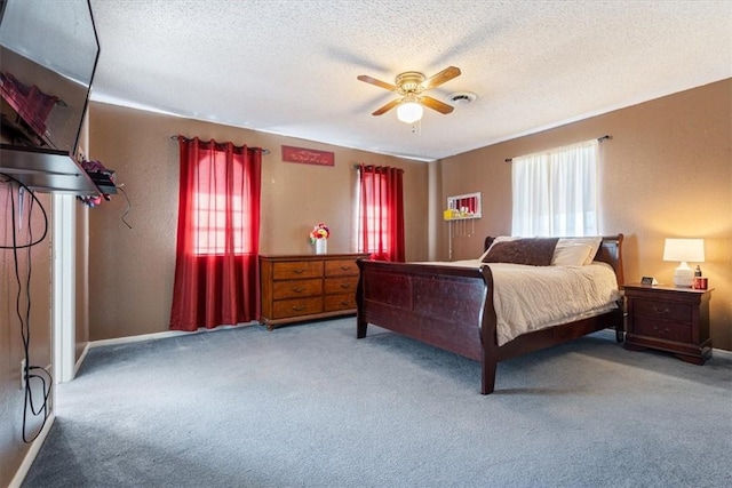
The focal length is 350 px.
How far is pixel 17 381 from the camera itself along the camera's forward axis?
5.08 ft

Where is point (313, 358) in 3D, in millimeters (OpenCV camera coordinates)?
(-461, 1014, 3068)

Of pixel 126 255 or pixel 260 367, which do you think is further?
pixel 126 255

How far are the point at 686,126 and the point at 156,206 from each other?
5.43 meters

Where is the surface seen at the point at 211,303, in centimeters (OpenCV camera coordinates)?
(-177, 68, 394)

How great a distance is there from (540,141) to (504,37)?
95.6 inches

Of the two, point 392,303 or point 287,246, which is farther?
point 287,246

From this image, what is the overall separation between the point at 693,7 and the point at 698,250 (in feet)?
6.36

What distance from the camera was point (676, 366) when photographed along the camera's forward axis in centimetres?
285

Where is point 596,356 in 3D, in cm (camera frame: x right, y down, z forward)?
(208, 101, 313)

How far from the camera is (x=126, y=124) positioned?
3.65 metres

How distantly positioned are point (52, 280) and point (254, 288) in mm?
2237

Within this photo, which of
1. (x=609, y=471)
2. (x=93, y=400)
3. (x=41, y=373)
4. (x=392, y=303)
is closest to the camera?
(x=609, y=471)

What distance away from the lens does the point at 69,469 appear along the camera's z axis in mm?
1568

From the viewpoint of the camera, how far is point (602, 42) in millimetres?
2498

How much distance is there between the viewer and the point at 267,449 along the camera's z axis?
1.71 metres

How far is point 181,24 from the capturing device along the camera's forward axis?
90.1 inches

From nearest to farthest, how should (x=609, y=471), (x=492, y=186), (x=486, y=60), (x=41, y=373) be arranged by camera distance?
(x=609, y=471), (x=41, y=373), (x=486, y=60), (x=492, y=186)

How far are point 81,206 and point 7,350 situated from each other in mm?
2150

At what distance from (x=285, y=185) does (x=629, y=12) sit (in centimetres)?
378

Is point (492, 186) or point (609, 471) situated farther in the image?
point (492, 186)

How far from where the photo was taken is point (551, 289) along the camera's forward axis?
2.85 metres

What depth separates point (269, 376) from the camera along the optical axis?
2658 millimetres
